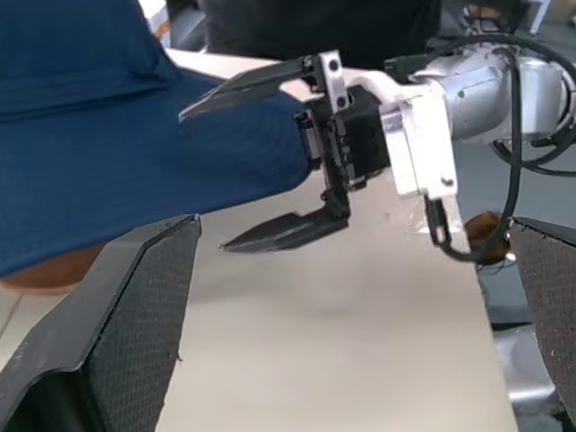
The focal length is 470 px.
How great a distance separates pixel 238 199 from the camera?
302 millimetres

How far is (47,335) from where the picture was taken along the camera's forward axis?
0.063 metres

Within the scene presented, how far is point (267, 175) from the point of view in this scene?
31.7 cm

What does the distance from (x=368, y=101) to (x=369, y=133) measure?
20 mm

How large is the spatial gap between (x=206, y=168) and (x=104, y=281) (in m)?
0.245

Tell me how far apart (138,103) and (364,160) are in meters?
0.173

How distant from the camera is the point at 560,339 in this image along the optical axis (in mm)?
80

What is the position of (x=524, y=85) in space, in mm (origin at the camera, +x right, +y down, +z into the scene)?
(160, -88, 303)

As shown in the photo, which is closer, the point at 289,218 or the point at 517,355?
the point at 289,218

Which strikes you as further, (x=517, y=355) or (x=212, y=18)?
(x=212, y=18)

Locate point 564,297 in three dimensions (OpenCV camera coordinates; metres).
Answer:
(0.048, 0.014, 0.079)

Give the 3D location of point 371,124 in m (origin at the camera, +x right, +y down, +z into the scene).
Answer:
(0.050, -0.055, 0.276)

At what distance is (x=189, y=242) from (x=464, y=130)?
0.253 meters

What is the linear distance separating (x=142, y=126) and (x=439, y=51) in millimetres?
216

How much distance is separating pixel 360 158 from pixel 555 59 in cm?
16.7

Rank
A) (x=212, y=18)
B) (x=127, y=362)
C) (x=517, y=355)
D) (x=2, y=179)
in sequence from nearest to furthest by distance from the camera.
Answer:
1. (x=127, y=362)
2. (x=2, y=179)
3. (x=517, y=355)
4. (x=212, y=18)

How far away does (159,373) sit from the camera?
8.0cm

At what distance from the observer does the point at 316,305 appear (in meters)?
0.363

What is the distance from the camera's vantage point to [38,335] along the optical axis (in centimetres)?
6.4

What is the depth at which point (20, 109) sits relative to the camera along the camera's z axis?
312mm

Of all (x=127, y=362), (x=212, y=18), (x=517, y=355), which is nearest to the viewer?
(x=127, y=362)

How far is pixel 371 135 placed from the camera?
27.8cm

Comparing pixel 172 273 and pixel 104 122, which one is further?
pixel 104 122
